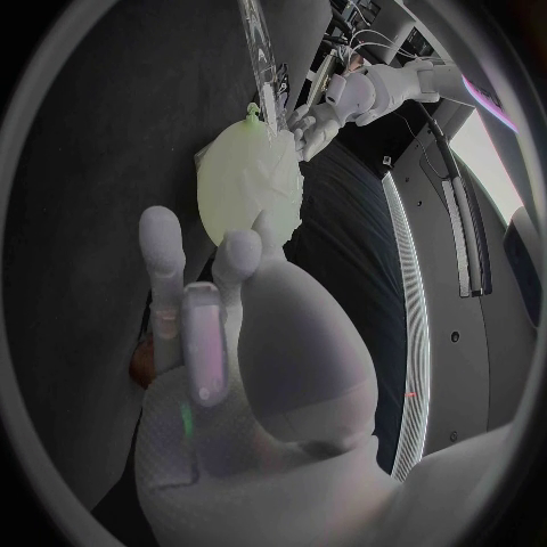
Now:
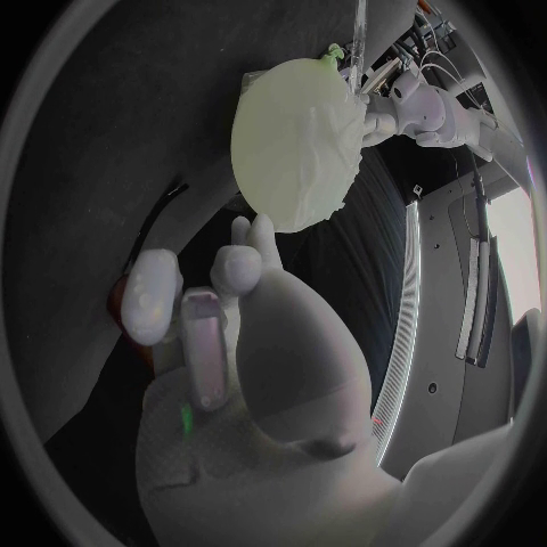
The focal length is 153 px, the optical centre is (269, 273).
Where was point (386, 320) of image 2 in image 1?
[392, 295]
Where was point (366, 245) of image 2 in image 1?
[352, 235]
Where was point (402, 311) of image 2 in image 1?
[405, 278]
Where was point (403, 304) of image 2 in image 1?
[405, 271]
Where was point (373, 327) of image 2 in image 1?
[380, 307]
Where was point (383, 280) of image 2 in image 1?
[378, 259]
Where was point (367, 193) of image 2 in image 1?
[340, 186]
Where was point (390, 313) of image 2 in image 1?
[394, 286]
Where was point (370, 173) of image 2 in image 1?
[338, 166]
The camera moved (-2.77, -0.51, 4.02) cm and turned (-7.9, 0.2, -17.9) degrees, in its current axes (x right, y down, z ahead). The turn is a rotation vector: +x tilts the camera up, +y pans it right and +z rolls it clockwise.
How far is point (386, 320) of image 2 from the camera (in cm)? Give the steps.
Same point in image 1: (392, 295)
Lens distortion: too large to triangulate
Depth by eye ≈ 115.5 cm
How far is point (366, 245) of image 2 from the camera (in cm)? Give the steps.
Same point in image 1: (352, 235)
Lens distortion: too large to triangulate
Depth by eye ≈ 113.0 cm
